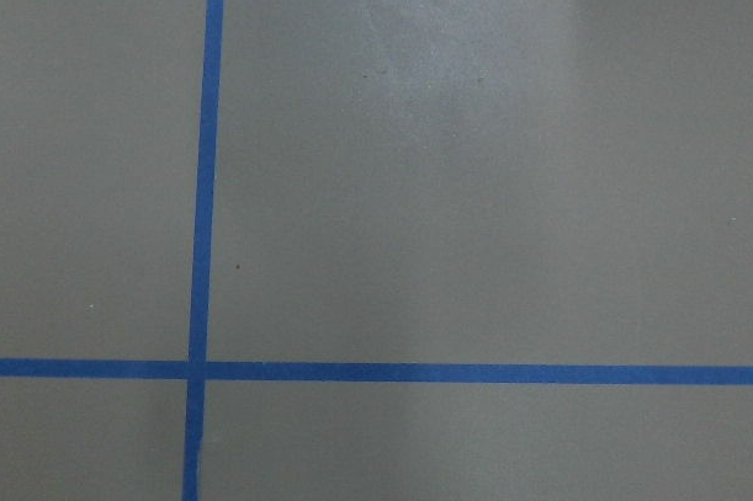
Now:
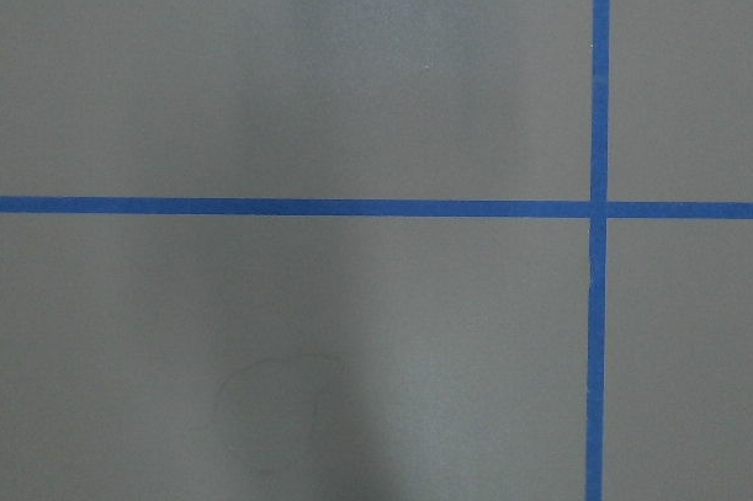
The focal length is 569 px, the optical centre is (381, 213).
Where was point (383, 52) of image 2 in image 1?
[680, 202]
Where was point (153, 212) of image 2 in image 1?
[433, 378]
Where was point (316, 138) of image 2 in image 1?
[611, 296]
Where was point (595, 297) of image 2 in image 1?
out of view
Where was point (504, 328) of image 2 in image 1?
out of view
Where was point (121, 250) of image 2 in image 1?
[398, 422]
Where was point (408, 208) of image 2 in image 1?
[716, 374]
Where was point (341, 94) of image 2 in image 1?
[637, 247]
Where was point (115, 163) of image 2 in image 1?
[391, 323]
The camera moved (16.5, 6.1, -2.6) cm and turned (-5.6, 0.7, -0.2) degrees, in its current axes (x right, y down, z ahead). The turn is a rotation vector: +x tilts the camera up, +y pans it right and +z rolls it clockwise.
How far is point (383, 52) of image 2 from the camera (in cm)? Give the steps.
In image 1: (680, 202)
Lens distortion: small
With the camera's turn undone = (680, 202) rotated by (5.6, -0.7, 0.2) degrees = (673, 147)
Parallax in x = 673 - 383 = 290 px
Pixels from centre = 673 - 381 = 292 px
Depth = (focal length * move right - pixels from centre * move ahead) / parallax = (569 * 16.5 - 292 * (-2.6)) / 290 = (9388.5 - (-759.2)) / 290 = 10147.7 / 290 = 35.0 cm
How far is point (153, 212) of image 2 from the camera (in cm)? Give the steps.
In image 1: (433, 378)
Lens distortion: small
With the camera's turn undone = (433, 378) rotated by (5.6, -0.7, 0.2) degrees = (424, 319)
Parallax in x = 424 - 153 = 271 px
Pixels from centre = 424 - 381 = 43 px
Depth = (focal length * move right - pixels from centre * move ahead) / parallax = (569 * 16.5 - 43 * (-2.6)) / 271 = (9388.5 - (-111.8)) / 271 = 9500.3 / 271 = 35.1 cm
